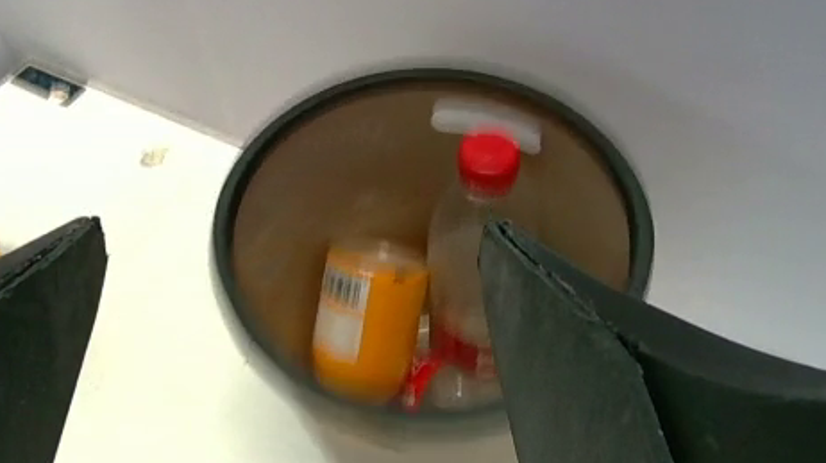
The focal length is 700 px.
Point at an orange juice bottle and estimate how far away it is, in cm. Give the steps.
Location: (369, 319)
Opposite edges: (317, 310), (419, 329)
Span in the image = √((419 − 317)² + (329 − 310)²) = 104 px
Actual span ≈ 6.1 cm
Distance = focal length × actual span ÷ span in the image = 700 × 6.1 ÷ 104 = 41.1 cm
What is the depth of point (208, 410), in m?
0.532
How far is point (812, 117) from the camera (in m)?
0.349
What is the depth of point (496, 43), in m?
0.435
